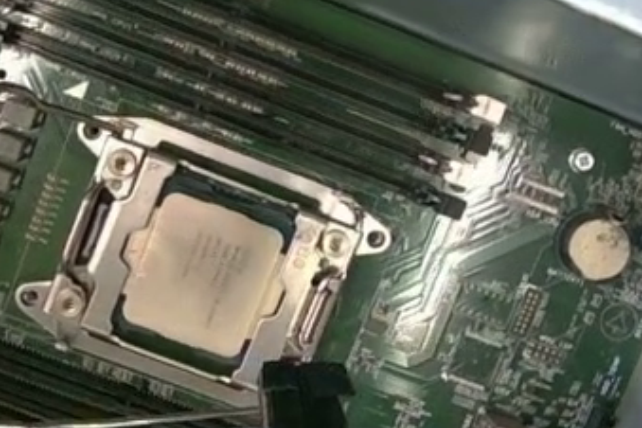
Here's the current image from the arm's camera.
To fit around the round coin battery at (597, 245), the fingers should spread 2.4 centimetres.
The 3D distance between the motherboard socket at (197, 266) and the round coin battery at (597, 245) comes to 12.6 centimetres.
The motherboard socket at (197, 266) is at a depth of 23.0 centimetres.
